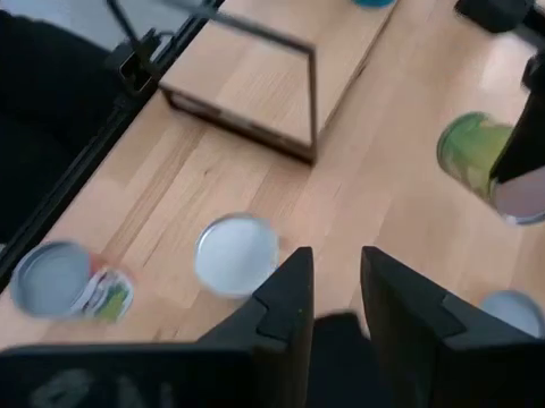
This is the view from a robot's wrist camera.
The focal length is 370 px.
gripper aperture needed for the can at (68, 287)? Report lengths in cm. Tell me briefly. roughly 6.1cm
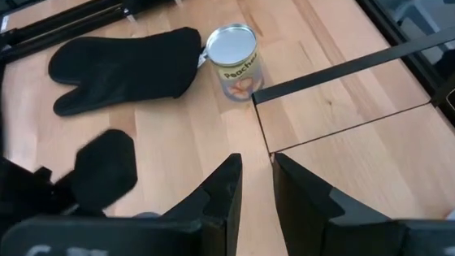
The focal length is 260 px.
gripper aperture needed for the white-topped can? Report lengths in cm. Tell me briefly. roughly 6.1cm
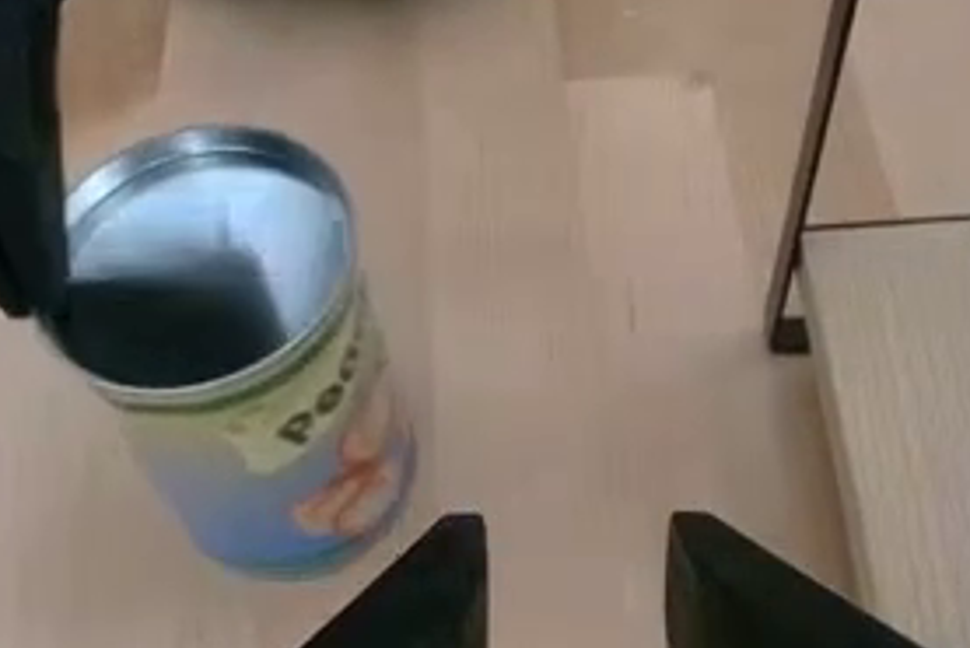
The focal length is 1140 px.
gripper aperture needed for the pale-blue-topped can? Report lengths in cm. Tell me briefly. roughly 5.7cm
